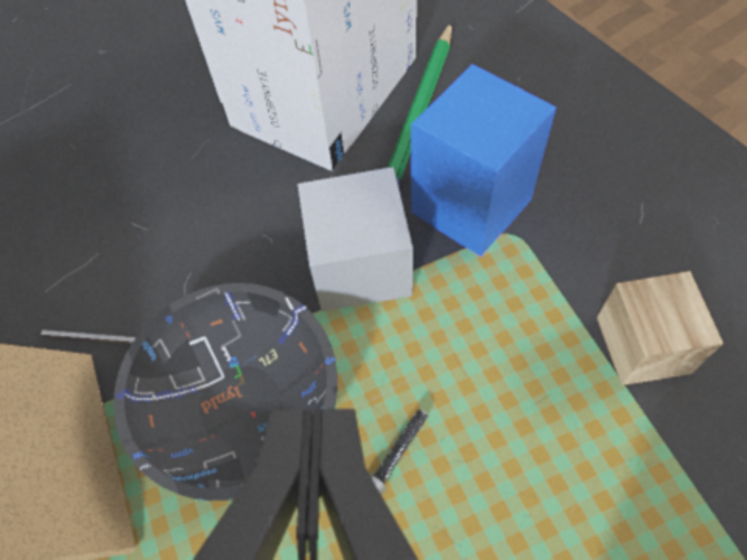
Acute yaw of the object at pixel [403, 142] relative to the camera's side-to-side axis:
72°
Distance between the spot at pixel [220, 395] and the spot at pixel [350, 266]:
81 millimetres
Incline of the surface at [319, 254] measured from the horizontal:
0°
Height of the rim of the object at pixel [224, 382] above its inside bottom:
27 millimetres
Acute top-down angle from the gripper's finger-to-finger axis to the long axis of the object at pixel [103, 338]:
8°
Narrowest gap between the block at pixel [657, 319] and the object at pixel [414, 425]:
82 millimetres
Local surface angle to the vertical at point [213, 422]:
90°
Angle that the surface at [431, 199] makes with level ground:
90°
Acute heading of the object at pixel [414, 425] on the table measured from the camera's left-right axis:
56°
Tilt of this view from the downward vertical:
29°
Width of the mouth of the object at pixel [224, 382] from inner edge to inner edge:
82 millimetres
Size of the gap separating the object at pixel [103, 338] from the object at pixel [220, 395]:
17 millimetres
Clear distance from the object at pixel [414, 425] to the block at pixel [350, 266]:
55 millimetres
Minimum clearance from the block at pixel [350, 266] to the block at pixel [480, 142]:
9 millimetres
